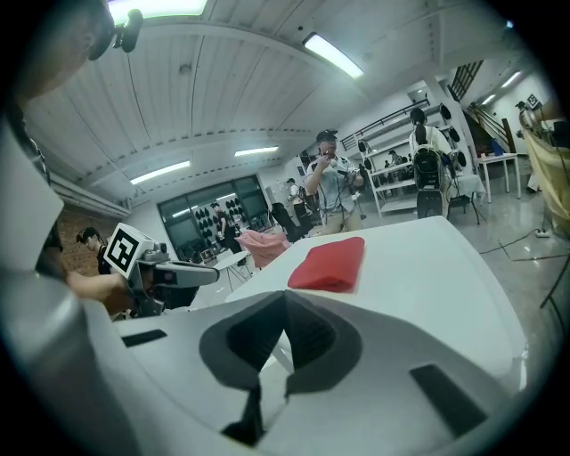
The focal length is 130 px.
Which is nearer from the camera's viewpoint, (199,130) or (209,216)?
(199,130)

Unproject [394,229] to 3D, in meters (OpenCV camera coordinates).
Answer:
(0.488, 0.014, 0.493)

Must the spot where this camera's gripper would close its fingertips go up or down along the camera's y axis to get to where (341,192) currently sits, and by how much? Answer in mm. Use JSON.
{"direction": "up", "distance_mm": 375}

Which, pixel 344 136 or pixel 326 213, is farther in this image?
pixel 344 136

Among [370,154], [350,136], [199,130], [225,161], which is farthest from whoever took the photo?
[350,136]

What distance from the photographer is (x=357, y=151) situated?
7491 mm

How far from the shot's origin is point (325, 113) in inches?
106.52

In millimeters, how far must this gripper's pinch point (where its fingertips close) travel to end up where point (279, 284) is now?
406

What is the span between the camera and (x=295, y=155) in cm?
470.0

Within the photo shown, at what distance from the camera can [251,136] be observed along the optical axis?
261.3cm

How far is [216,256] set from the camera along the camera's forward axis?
12.349 ft

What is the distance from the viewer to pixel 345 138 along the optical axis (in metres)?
7.466

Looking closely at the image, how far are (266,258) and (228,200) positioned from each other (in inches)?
130.04

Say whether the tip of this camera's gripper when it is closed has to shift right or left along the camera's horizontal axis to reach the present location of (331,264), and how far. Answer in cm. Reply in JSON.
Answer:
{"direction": "right", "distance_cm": 14.3}

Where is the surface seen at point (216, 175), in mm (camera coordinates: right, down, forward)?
(-2201, -1658, 4024)

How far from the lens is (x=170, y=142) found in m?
1.718

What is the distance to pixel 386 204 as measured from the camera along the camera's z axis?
9.335ft

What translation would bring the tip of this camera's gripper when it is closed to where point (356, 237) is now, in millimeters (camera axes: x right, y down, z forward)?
(283, -11, 365)

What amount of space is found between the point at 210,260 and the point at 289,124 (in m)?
4.353

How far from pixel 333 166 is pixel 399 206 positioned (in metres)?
2.367

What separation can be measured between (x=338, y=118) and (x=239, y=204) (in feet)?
13.748

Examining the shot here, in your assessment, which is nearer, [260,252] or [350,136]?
[260,252]

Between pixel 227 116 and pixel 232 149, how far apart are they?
1.277 meters

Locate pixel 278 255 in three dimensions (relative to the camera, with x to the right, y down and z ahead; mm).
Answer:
(-80, 429, 1957)

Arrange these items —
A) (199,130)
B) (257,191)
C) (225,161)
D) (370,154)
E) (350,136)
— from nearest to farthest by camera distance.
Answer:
1. (199,130)
2. (370,154)
3. (225,161)
4. (257,191)
5. (350,136)

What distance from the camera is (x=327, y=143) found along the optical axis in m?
1.085

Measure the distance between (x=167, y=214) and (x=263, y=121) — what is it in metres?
3.780
